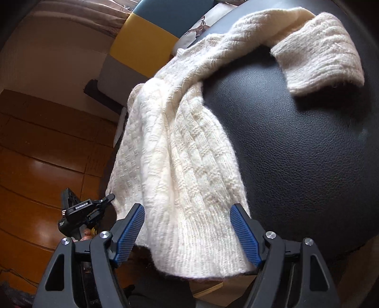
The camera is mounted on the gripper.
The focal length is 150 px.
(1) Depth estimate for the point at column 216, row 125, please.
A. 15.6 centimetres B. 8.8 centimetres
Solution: A. 15.6 centimetres
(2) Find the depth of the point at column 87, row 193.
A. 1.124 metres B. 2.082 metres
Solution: A. 1.124 metres
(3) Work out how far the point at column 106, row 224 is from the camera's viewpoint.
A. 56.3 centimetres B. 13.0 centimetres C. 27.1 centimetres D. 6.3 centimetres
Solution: A. 56.3 centimetres
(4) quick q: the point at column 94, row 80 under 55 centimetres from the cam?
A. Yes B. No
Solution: B. No
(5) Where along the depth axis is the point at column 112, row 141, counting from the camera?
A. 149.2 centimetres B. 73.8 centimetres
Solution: A. 149.2 centimetres
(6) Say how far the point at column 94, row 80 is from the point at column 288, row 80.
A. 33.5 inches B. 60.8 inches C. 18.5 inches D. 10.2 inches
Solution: B. 60.8 inches
